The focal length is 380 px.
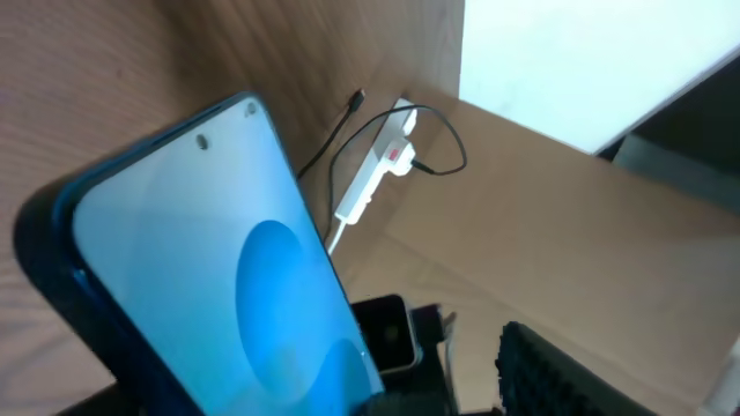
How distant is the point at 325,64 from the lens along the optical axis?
33.8cm

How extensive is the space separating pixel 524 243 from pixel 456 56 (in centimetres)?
46.4

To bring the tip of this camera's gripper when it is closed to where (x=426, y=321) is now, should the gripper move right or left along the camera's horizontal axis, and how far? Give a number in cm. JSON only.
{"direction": "right", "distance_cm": 3.1}

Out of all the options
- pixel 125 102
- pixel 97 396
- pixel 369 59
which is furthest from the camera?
pixel 369 59

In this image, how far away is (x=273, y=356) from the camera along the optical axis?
8.0 cm

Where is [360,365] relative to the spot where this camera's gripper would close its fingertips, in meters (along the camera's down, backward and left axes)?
(0.022, -0.037, 0.004)

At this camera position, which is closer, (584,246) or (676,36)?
(676,36)

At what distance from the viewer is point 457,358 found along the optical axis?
90.5 cm

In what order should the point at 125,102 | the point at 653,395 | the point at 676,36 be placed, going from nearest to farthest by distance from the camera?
the point at 125,102 → the point at 676,36 → the point at 653,395

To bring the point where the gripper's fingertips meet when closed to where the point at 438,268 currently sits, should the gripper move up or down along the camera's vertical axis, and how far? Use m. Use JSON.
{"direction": "down", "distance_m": 0.117}

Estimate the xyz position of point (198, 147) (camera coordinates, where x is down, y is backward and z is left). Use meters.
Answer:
(-0.011, -0.069, 0.032)

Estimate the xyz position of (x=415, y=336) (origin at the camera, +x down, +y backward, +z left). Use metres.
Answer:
(0.071, -0.206, -0.023)

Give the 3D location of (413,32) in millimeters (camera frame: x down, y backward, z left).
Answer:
(-230, -489, -53)

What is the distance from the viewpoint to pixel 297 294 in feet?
0.320

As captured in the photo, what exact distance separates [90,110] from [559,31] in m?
0.633

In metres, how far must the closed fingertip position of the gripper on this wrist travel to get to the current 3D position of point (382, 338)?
0.121

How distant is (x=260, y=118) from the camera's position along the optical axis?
96mm

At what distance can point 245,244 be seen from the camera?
78 millimetres

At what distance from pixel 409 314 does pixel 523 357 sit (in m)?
0.132

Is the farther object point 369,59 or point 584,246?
point 584,246

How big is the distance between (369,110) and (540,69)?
0.409 m

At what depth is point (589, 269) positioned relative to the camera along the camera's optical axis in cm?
86.4

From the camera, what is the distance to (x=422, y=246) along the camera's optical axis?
0.962 meters

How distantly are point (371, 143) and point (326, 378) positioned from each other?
18.75 inches

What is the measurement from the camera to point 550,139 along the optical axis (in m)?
0.925

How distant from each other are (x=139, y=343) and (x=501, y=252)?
93.7cm

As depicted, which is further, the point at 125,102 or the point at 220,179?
the point at 125,102
